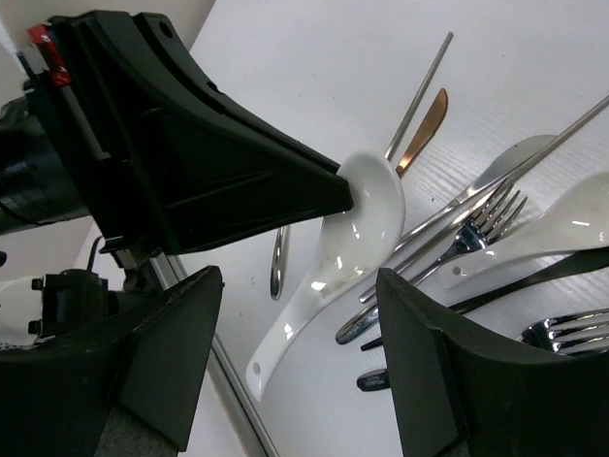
Distance from camera to the point at (178, 311) minus distance to the point at (494, 365): what is it?
~0.050 metres
Compute the norm of the vector from the point at (396, 90) to the point at (178, 311).
~0.301 metres
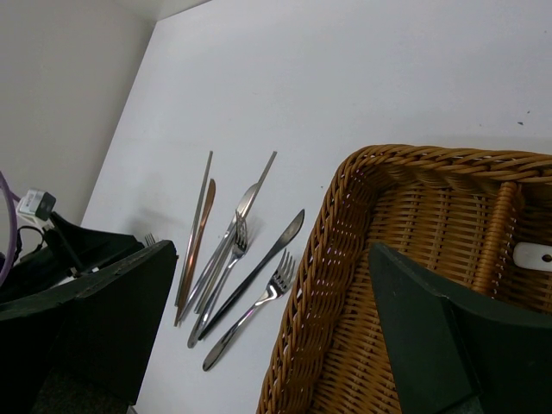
Distance from camera to the point at (47, 111) minus distance to the point at (87, 364): what is it?
~0.637 metres
Compute the norm of the vector from the point at (244, 256) to the point at (395, 95).
~0.249 metres
